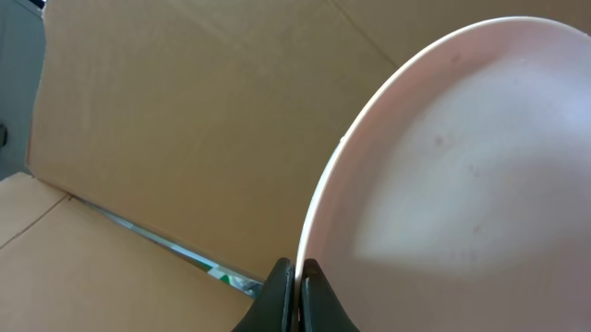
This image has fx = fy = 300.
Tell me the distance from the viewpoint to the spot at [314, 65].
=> 48.4 cm
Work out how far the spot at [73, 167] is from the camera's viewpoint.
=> 73.6 cm
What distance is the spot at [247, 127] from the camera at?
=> 58.0 cm
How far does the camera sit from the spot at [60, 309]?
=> 73.2 cm
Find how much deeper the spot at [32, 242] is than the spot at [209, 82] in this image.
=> 25.8 cm
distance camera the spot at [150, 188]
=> 74.7 cm
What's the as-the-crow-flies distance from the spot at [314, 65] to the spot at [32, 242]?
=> 86.6 cm
